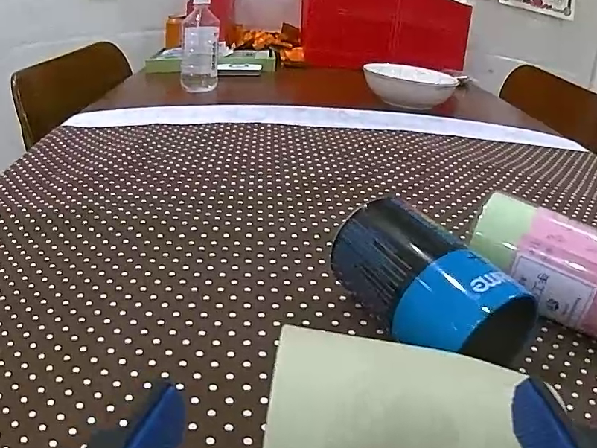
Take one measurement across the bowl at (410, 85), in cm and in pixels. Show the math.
Real size ≈ 14.7 cm
Edges: (366, 81), (453, 93)
Size in pixels = √((453 − 366)² + (93 − 81)²) = 88 px
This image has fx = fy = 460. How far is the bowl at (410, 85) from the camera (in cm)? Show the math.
Depth = focal length × real size ÷ size in pixels = 460 × 14.7 ÷ 88 = 76.8 cm
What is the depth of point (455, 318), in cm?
20.0
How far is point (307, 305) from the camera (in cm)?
28.1
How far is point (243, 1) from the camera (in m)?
1.07
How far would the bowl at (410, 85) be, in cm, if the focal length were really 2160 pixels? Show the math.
Depth = focal length × real size ÷ size in pixels = 2160 × 14.7 ÷ 88 = 360.8 cm
